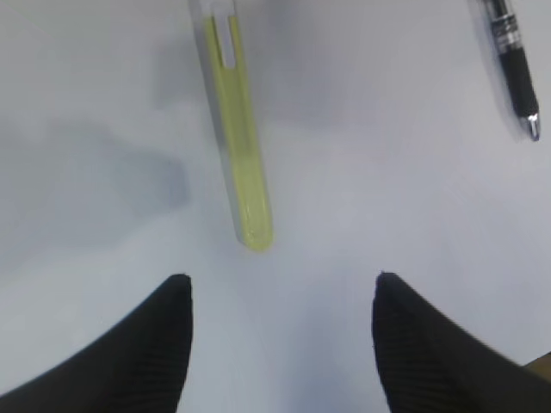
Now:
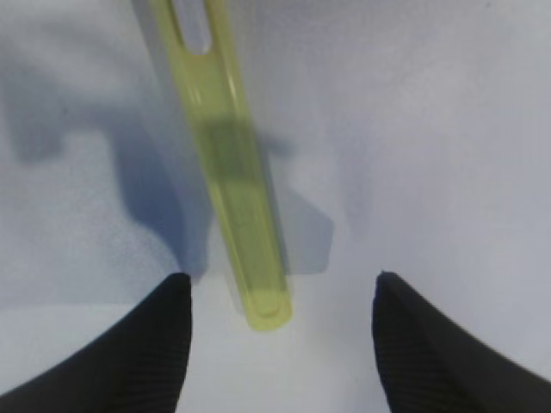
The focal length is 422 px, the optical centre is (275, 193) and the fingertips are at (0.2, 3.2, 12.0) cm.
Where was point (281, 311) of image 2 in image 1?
[267, 233]
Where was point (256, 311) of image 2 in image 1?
[249, 230]
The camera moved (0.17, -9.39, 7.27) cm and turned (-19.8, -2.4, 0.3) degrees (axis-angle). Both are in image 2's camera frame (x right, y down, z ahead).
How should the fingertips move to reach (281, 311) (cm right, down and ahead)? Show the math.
In image 1: (267, 233)
Lens distortion: small
Without the rotation = (267, 233) rotated by (19.8, 2.4, -0.3) degrees = (285, 85)
Disparity in y = 85 − 311 = -226 px
Pixels from centre = 85 − 193 = -108 px
Depth = (focal length × move down − pixels from centre × move ahead) ÷ disparity = (422 × (-9.39) − (-108) × 7.27) ÷ (-226) = (-3962.58 − (-785.16)) ÷ (-226) = -3177.42 ÷ (-226) = 14.1 cm
Right of the camera = (x − centre x) × depth ÷ focal length = (281 − 275) × 14.1 ÷ 422 = 0.2 cm
Down from the camera = (y − centre y) × depth ÷ focal length = (311 − 193) × 14.1 ÷ 422 = 3.9 cm
From the fingertips = (right, down, depth) − fingertips = (0.2, 3.9, 14.1) − (0.2, 3.2, 12.0) = (0.0, 0.7, 2.1) cm
Between the fingers? no
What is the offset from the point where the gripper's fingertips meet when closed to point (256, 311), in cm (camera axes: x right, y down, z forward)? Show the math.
In image 1: (249, 230)
Lens distortion: small
Without the rotation = (249, 230) rotated by (19.8, 2.4, -0.3) degrees = (266, 82)
Disparity in y = 82 − 311 = -229 px
Pixels from centre = 82 − 193 = -111 px
Depth = (focal length × move down − pixels from centre × move ahead) ÷ disparity = (422 × (-9.39) − (-111) × 7.27) ÷ (-229) = (-3962.58 − (-806.97)) ÷ (-229) = -3155.61 ÷ (-229) = 13.8 cm
Right of the camera = (x − centre x) × depth ÷ focal length = (256 − 275) × 13.8 ÷ 422 = -0.6 cm
Down from the camera = (y − centre y) × depth ÷ focal length = (311 − 193) × 13.8 ÷ 422 = 3.9 cm
From the fingertips = (right, down, depth) − fingertips = (-0.6, 3.9, 13.8) − (0.2, 3.2, 12.0) = (-0.8, 0.7, 1.8) cm
Between the fingers? maybe
